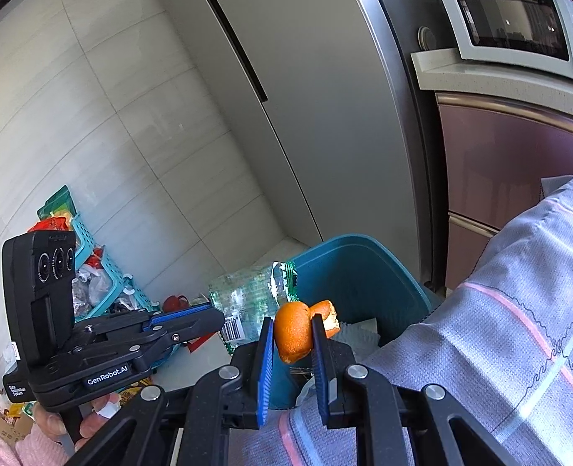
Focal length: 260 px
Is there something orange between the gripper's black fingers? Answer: Yes, there is an orange object between the black fingers.
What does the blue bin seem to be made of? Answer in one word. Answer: Plastic
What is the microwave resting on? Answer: The microwave is on a light-coloured countertop.
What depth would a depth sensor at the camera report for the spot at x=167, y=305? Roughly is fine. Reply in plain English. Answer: I'd say 1243 mm.
